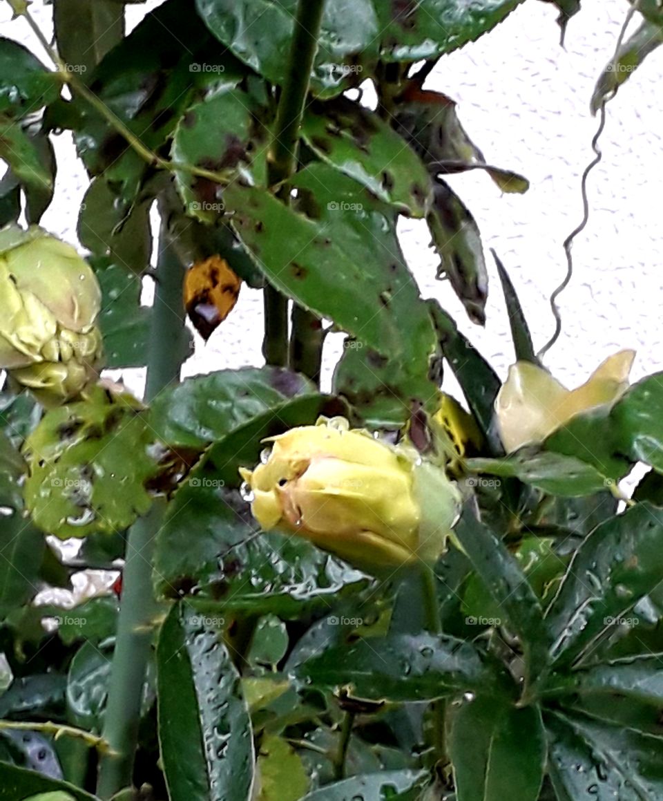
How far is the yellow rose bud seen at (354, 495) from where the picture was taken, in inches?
12.3 inches from the camera.
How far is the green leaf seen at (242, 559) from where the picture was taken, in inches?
14.1 inches from the camera.
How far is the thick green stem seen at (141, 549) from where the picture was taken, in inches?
15.2 inches from the camera.
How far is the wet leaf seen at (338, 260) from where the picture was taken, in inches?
14.0 inches from the camera.
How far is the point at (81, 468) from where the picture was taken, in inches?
14.6 inches from the camera.
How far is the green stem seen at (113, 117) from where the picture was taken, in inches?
14.5 inches from the camera.
